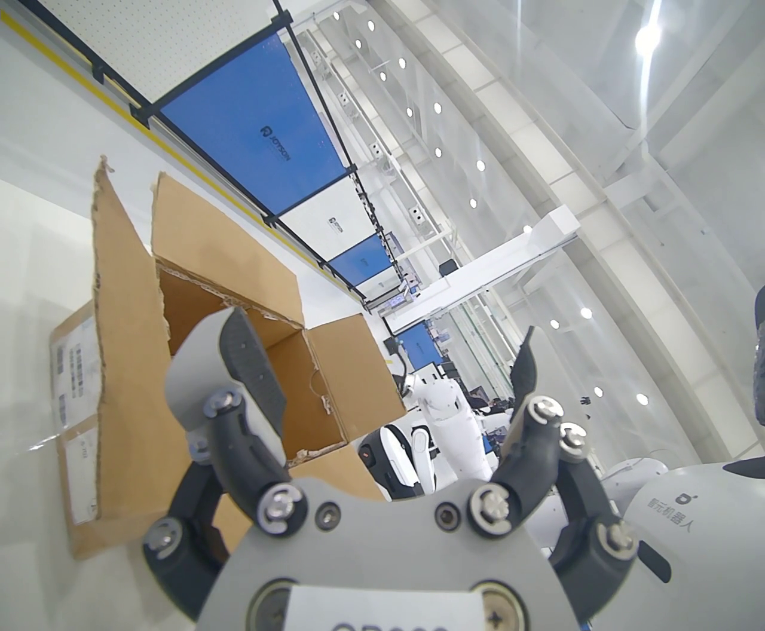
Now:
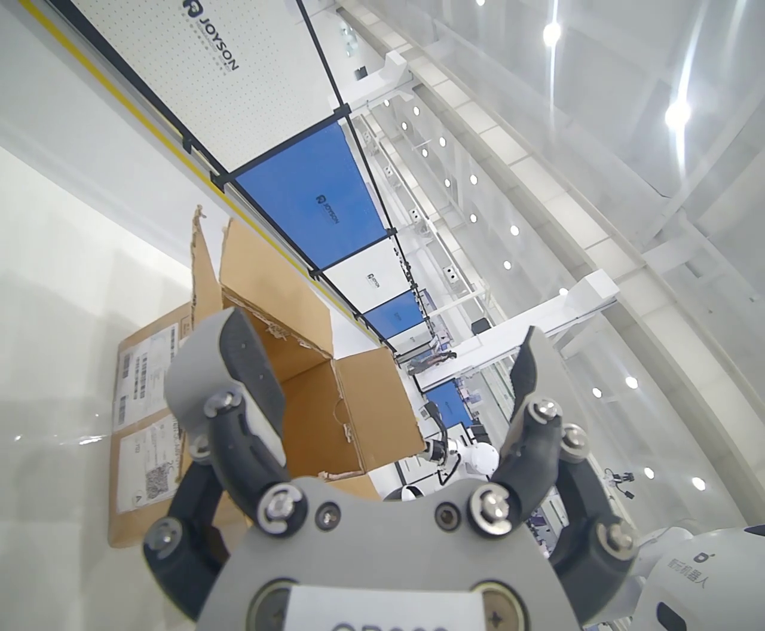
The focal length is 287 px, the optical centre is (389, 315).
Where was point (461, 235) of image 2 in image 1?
[426, 172]
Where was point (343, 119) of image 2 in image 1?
[285, 33]
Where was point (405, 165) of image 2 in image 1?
[362, 91]
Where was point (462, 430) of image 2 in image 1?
[433, 369]
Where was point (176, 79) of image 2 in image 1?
out of view
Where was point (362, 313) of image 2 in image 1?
[327, 261]
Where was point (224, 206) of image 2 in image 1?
[153, 147]
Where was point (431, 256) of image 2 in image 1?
[395, 196]
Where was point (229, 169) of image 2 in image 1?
[152, 100]
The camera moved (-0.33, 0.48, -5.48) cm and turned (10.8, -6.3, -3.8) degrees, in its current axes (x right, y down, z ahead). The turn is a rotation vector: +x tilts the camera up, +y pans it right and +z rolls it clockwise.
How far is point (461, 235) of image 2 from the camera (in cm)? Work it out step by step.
Match in image 1: (426, 172)
Lens distortion: small
With the camera's turn undone = (426, 172) rotated by (-10.8, 6.3, 3.8) degrees = (462, 236)
Parallax in x = 462 - 461 = 1 px, too small to triangulate
Depth by eye ~ 712.0 cm
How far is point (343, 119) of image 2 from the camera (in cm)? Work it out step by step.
Match in image 1: (285, 33)
Lens distortion: too large to triangulate
Depth by eye ~ 211.8 cm
